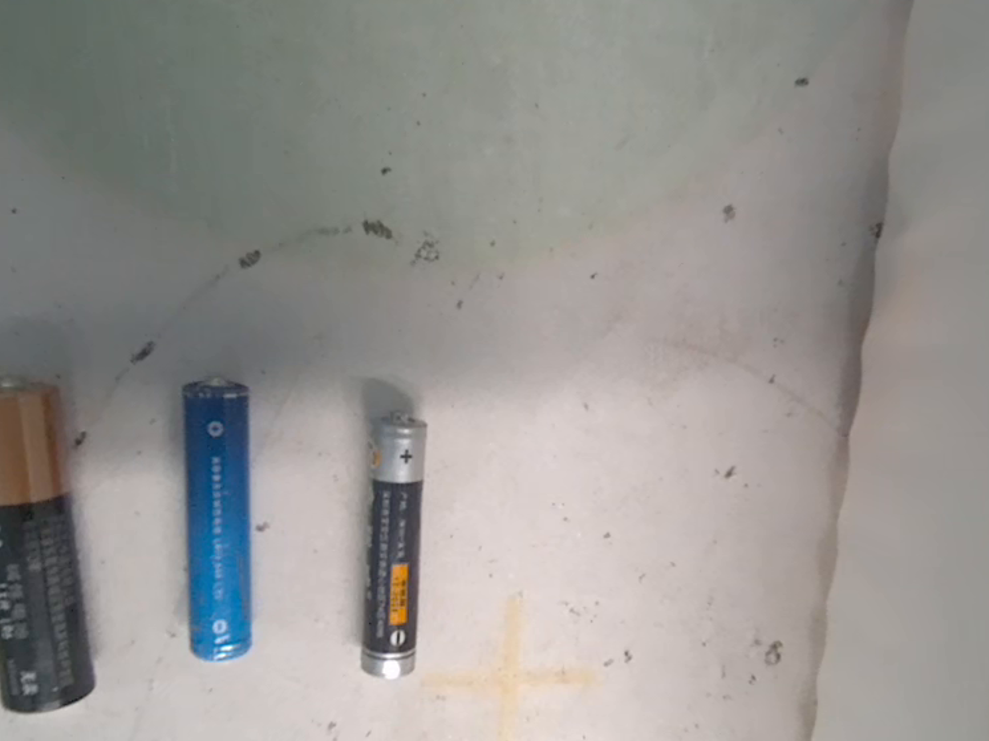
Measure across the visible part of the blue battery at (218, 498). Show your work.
True span ≈ 4.4 cm
Opposite edges: (214, 378), (224, 658)
Span in the image = √((224 − 214)² + (658 − 378)²) = 280 px
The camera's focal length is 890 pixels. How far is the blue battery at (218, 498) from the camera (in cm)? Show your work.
Depth = focal length × true span / span in the image = 890 × 4.4 / 280 = 14.0 cm
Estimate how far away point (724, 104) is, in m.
0.156
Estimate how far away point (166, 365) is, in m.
0.148
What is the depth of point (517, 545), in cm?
16.6
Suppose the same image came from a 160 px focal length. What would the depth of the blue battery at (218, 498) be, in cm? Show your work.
Depth = focal length × true span / span in the image = 160 × 4.4 / 280 = 2.5 cm
